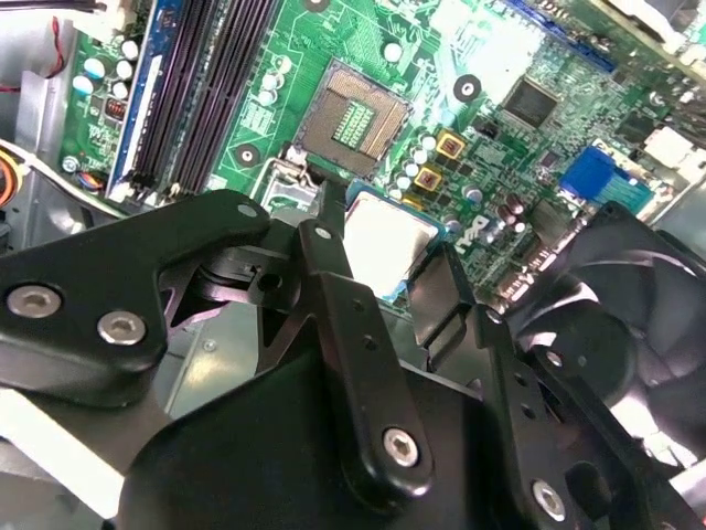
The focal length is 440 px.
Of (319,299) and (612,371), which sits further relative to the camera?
(612,371)

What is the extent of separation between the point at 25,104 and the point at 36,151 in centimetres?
2.1

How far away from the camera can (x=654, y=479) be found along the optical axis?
9.2cm

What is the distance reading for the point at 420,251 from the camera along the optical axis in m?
0.15

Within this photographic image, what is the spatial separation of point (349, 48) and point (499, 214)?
0.11 meters

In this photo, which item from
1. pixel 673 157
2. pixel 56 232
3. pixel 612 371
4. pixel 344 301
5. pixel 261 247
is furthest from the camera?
pixel 56 232

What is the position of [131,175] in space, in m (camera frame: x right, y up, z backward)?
(-0.100, 0.040, -0.196)

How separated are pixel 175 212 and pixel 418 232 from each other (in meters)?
0.08

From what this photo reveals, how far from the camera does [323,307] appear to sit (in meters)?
0.09

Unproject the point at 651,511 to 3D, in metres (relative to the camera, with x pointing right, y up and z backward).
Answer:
(0.058, -0.048, -0.083)

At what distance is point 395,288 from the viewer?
15.9cm

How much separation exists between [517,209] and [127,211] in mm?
197

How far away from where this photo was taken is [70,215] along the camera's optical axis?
0.771 feet

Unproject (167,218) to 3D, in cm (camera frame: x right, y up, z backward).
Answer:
(-3.8, 0.9, -9.0)

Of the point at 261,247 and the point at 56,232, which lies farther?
the point at 56,232

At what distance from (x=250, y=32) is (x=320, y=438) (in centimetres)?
16.7

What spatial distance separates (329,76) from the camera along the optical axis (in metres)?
0.19

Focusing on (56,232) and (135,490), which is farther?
(56,232)

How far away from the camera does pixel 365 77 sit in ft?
0.62

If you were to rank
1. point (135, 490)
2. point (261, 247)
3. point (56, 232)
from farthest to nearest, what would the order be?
1. point (56, 232)
2. point (261, 247)
3. point (135, 490)

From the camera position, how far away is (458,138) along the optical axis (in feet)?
0.65

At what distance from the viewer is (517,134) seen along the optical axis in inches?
8.06

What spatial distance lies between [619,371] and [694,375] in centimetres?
2.0
